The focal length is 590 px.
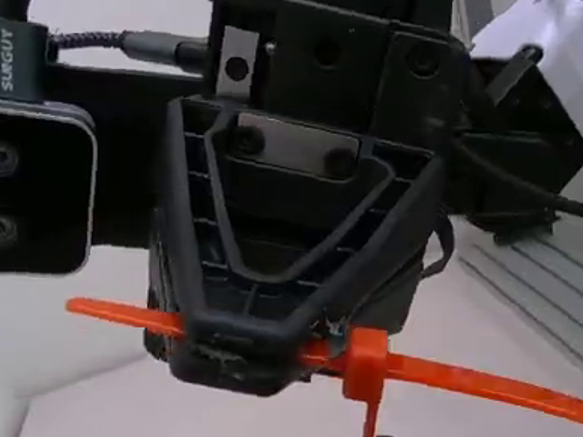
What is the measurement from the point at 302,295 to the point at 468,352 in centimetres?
65.2

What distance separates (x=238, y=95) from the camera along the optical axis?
15.7 centimetres

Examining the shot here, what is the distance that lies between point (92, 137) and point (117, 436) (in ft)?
2.250

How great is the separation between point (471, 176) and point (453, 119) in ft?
0.285

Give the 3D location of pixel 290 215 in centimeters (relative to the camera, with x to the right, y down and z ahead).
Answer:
(0.0, -0.1, 13.3)

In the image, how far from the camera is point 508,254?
815 mm

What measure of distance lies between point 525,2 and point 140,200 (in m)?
0.212

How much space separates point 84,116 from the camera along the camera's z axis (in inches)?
6.23

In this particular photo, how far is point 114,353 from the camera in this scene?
2.993 feet

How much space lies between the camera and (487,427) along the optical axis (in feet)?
1.860

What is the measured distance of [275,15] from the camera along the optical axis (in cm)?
15.1

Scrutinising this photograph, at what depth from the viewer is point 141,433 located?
0.741 m

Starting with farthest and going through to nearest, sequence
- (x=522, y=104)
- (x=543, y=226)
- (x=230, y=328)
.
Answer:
(x=543, y=226)
(x=522, y=104)
(x=230, y=328)

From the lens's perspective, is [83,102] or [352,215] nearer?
[352,215]

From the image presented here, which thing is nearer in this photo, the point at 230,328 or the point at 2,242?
the point at 230,328

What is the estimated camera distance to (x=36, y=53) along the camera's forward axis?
15.4cm

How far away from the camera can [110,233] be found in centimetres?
17.5

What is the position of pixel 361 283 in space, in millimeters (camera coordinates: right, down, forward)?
(12, 11, 95)

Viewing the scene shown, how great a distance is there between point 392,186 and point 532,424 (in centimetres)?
52.6

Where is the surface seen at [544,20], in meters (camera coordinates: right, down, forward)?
(0.112, -0.089, 0.255)

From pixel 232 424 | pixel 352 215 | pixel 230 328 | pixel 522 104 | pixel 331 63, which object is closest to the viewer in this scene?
pixel 230 328

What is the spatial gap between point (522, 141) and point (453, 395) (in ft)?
1.539

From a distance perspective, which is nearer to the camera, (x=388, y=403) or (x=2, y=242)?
(x=2, y=242)
